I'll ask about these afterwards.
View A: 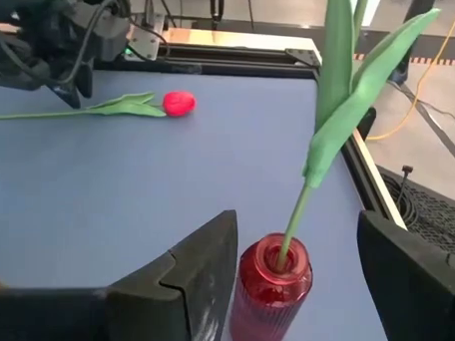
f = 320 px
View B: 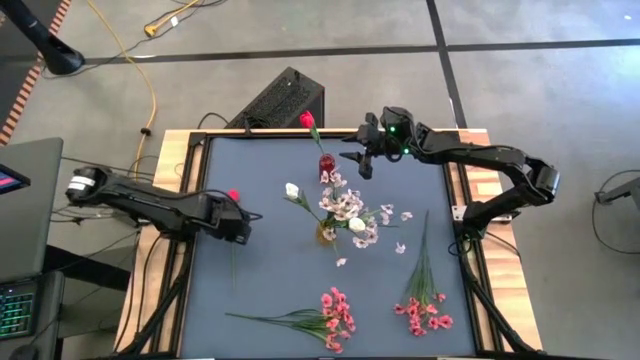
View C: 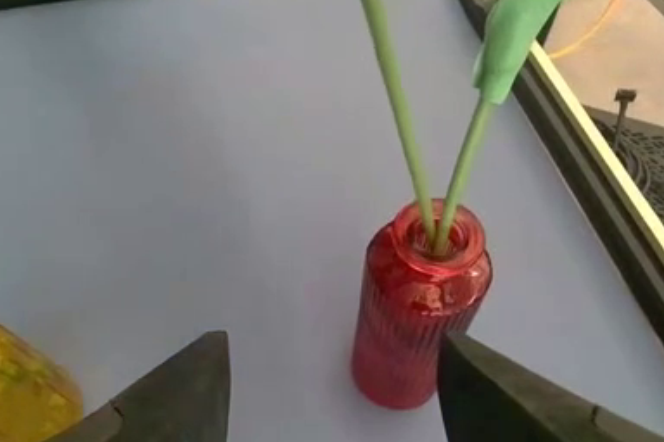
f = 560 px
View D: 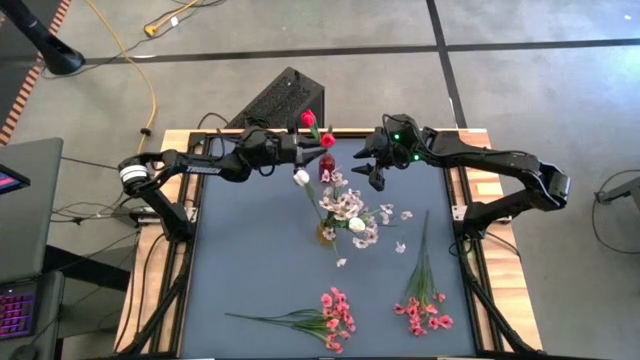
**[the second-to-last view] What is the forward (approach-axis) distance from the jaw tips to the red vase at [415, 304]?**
0.108 m.

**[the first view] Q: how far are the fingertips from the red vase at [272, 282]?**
0.109 m.

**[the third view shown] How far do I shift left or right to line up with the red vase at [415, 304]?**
Right by 0.042 m.

